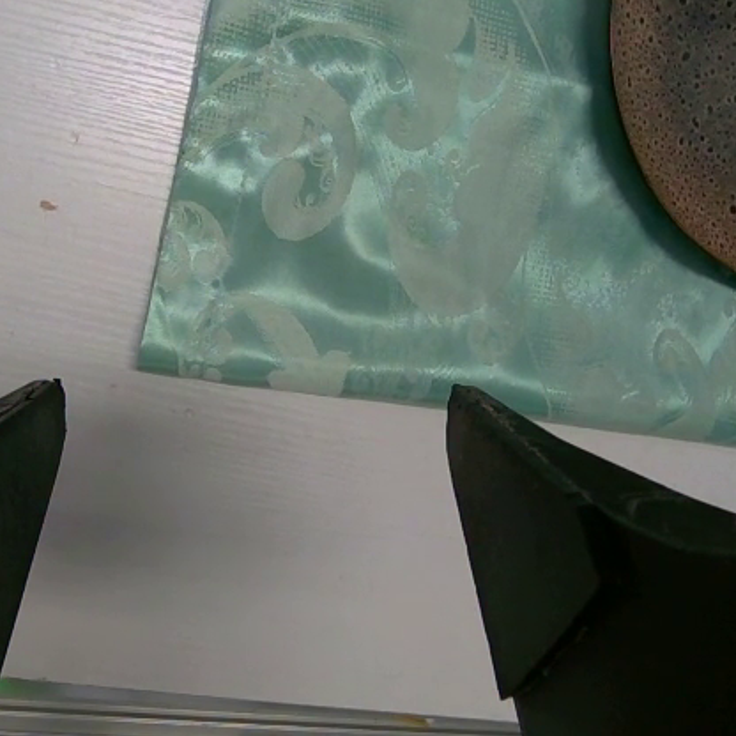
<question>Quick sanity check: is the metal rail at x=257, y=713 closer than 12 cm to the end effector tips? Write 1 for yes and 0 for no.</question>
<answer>0</answer>
